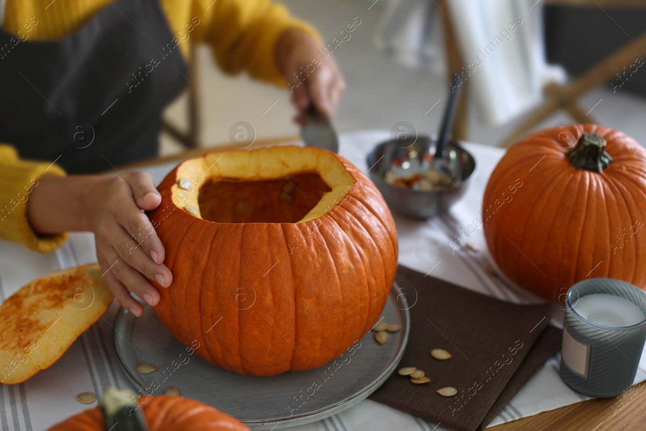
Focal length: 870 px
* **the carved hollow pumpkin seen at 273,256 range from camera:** 0.921m
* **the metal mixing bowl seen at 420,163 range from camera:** 1.330m
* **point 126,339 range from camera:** 1.017m
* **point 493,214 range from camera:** 1.135m
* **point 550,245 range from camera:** 1.074m
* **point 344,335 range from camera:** 0.970m
